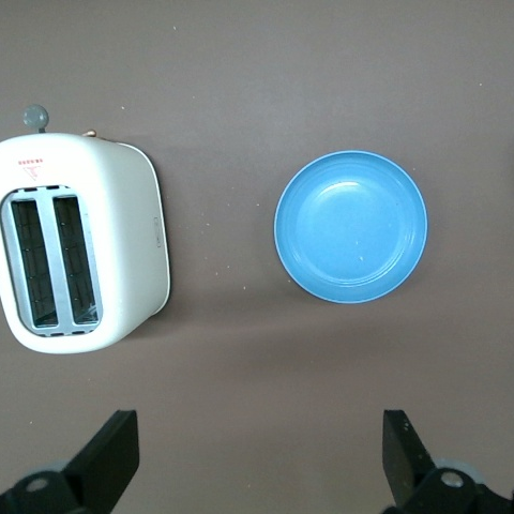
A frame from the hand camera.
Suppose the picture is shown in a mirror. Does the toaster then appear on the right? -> yes
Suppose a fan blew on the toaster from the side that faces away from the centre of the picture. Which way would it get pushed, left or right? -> right
